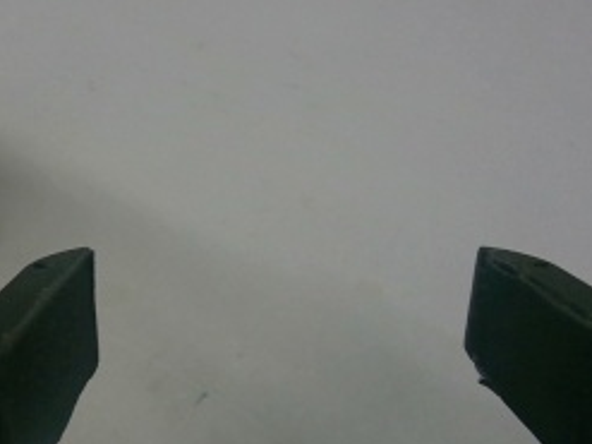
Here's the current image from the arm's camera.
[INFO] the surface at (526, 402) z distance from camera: 0.088 m
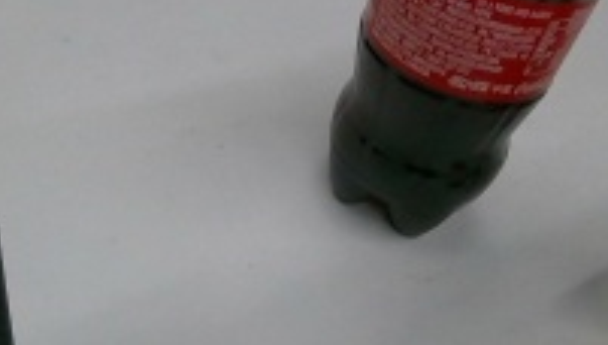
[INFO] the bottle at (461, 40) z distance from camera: 0.185 m
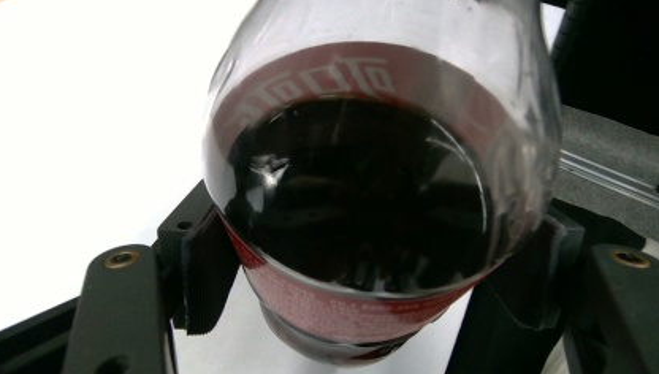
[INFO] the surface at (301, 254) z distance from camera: 0.065 m
